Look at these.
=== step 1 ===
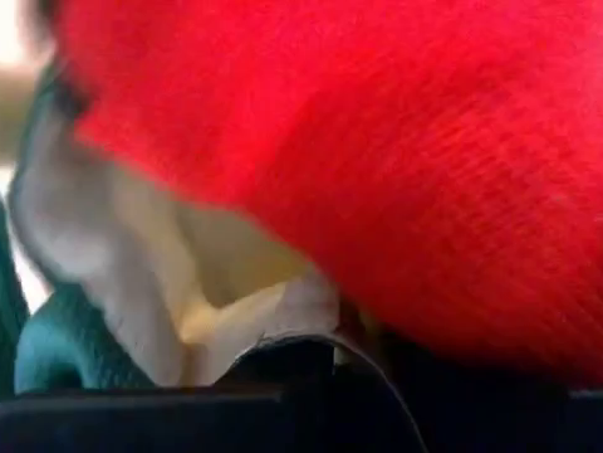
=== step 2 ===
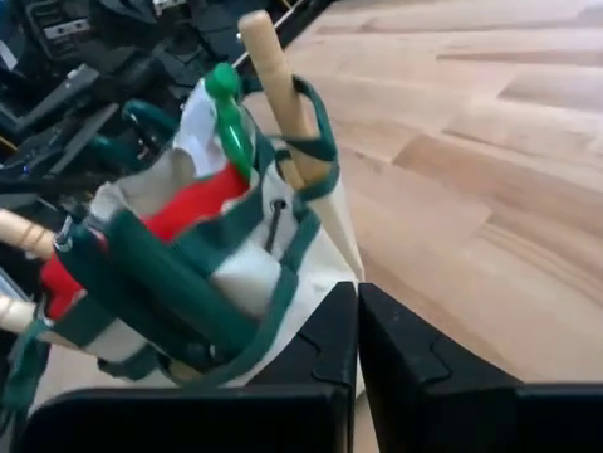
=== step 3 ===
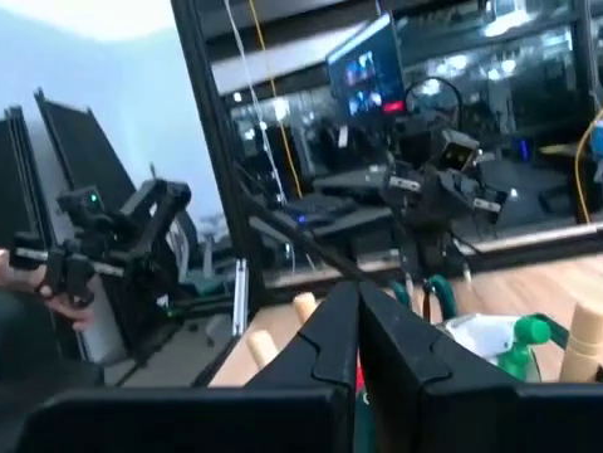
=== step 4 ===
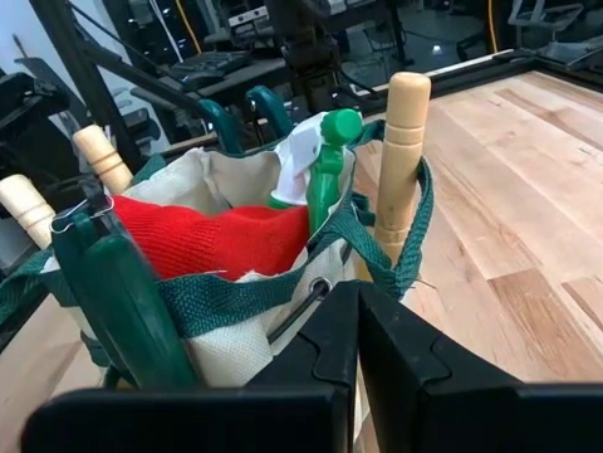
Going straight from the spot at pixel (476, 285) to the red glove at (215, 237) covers 214 mm.
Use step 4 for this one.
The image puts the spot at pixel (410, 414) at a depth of 62 mm.
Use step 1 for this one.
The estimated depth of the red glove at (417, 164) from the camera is 63 mm.
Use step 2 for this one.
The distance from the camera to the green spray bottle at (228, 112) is 218 mm.
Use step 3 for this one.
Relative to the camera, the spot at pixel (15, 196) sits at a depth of 2659 mm.
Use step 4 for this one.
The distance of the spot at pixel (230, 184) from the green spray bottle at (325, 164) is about 112 mm.
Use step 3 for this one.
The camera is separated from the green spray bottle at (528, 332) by 223 mm.
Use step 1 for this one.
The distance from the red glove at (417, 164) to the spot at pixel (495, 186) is 12 mm.
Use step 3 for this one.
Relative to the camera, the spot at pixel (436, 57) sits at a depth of 3638 mm.
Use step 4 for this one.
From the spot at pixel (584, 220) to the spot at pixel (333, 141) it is 267 mm.
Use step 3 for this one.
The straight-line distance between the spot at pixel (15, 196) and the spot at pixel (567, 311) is 3060 mm.
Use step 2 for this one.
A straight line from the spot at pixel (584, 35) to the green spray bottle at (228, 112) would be 300 mm long.
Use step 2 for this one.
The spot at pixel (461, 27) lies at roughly 433 mm from the camera.
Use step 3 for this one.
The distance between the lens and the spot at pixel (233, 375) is 608 mm.
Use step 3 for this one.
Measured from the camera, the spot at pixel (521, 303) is 601 mm away.
